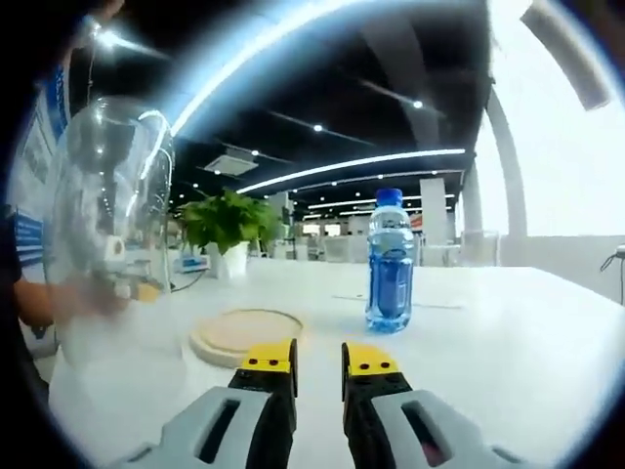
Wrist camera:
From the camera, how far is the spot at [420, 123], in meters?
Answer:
Roughly 2.70 meters
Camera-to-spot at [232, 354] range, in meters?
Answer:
Roughly 0.18 meters
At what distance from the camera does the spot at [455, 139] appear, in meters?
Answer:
Roughly 2.89 meters
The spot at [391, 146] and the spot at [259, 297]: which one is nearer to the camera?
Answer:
The spot at [259, 297]
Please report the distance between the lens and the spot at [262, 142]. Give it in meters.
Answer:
Roughly 3.38 meters
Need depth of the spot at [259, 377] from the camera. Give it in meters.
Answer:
Roughly 0.07 meters
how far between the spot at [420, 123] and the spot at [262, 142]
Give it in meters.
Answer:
Roughly 2.78 meters
